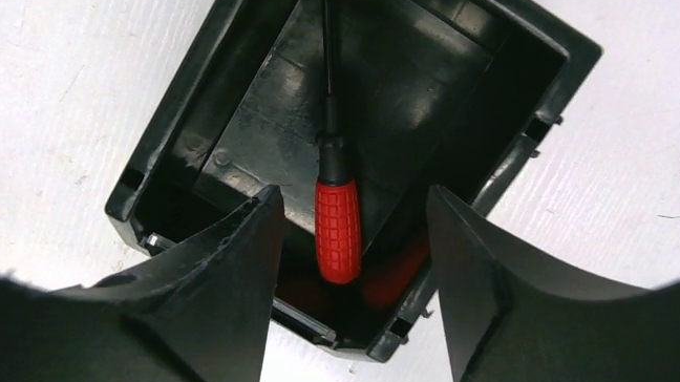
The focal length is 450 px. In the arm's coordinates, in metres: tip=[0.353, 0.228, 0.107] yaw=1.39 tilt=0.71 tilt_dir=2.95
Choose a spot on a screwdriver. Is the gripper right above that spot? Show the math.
Screwdriver: pixel (336, 212)
Going straight down, the gripper lands at: (357, 145)
Offset right in the image ≈ -0.011 m
Offset up in the image ≈ -0.030 m
Image right, in the arm's axes = (cos(yaw), sin(yaw)) = (cos(1.39), sin(1.39)) = (0.180, 0.984)
Image up, in the arm's axes = (-sin(yaw), cos(yaw)) = (-0.984, 0.180)
Move = offset right × image right + offset up × image up = -0.011 × (0.180, 0.984) + (-0.030) × (-0.984, 0.180) = (0.028, -0.016) m
Goal = tip + move = (0.353, 0.228) + (0.028, -0.016) = (0.381, 0.212) m
Length of the move = √(0.028² + (-0.016)²) = 0.032 m
Lined up (within 0.02 m)? 0.032 ≥ 0.02, so no
